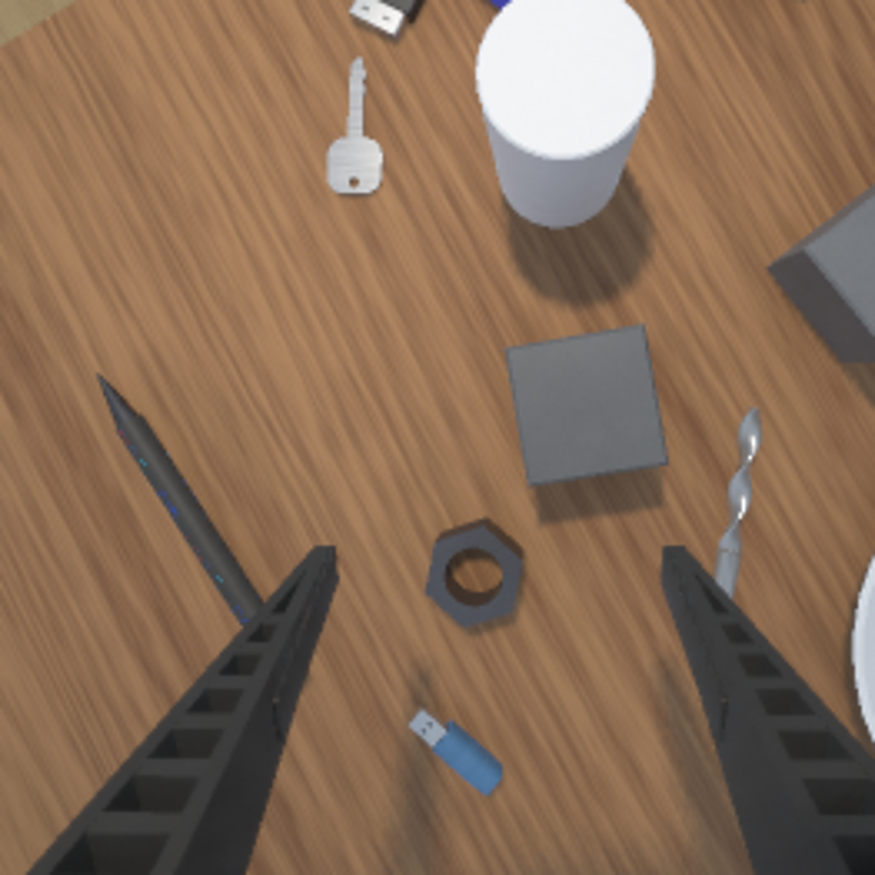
Would a 46 mm advance of the TCP along its approach vector fall short of the drill bit? Reply YES or NO. Answer: YES.
Would a 52 mm advance of the TCP along its approach vector fall short of the block at x=587, y=407? Reply YES or NO. Answer: YES.
Would a 40 mm advance of the TCP along its approach vector fall short of the cylinder? Reply YES or NO. Answer: YES.
Would a 100 mm advance of the TCP along its approach vector fall short of the plug at x=457, y=750? Reply YES or NO. Answer: NO.
Would a 69 mm advance of the TCP along its approach vector fall short of the key? Reply YES or NO. Answer: YES.
Would a 50 mm advance of the TCP along its approach vector fall short of the marker at x=184, y=507? Reply YES or NO. Answer: YES.
Teleop check — nudging the hand 60 mm forward, would it still be short of the nut? Reply YES or NO. Answer: YES.
